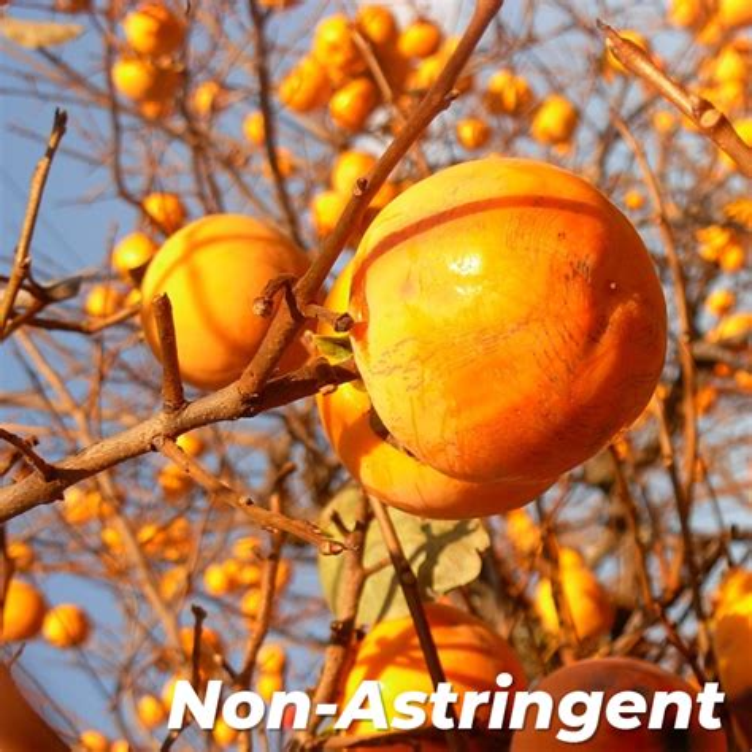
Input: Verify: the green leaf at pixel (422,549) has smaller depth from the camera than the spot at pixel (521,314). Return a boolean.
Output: false
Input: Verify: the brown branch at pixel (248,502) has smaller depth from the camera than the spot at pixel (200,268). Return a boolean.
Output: true
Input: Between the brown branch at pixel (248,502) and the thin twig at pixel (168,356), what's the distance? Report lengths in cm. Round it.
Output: 4 cm
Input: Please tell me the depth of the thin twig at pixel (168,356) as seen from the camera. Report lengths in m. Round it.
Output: 0.39 m
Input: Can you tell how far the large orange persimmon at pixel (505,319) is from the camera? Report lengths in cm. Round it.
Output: 38 cm
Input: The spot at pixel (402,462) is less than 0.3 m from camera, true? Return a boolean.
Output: false
